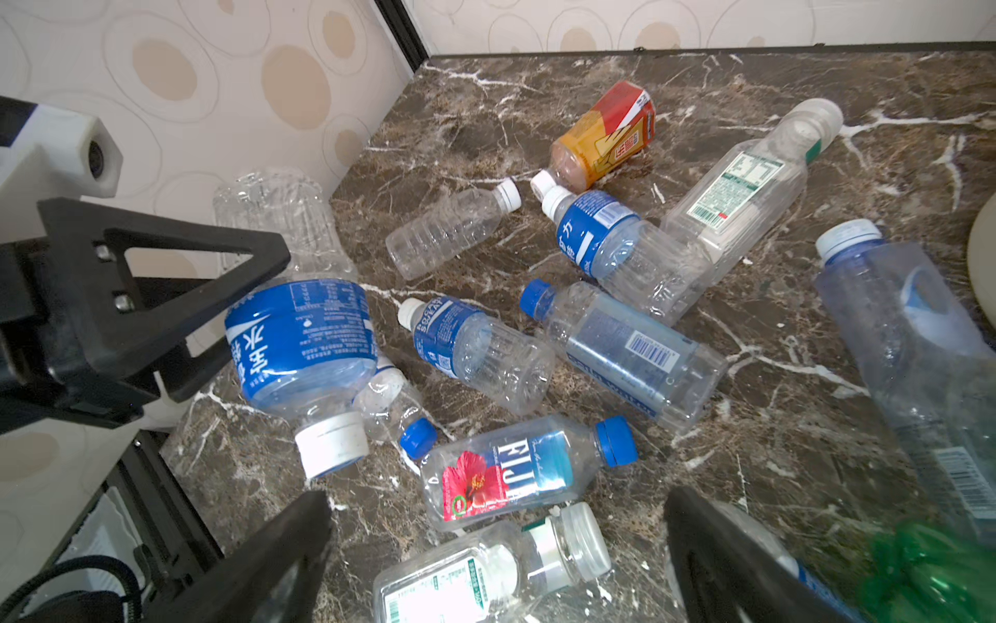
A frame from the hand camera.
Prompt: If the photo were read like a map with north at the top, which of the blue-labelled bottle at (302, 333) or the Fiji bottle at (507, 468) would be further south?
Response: The Fiji bottle

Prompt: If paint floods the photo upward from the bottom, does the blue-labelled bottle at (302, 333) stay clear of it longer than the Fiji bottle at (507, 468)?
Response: Yes

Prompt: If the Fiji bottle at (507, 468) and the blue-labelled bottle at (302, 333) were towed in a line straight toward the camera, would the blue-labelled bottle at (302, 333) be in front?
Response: Yes

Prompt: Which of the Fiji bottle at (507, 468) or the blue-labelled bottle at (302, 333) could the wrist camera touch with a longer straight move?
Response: The Fiji bottle

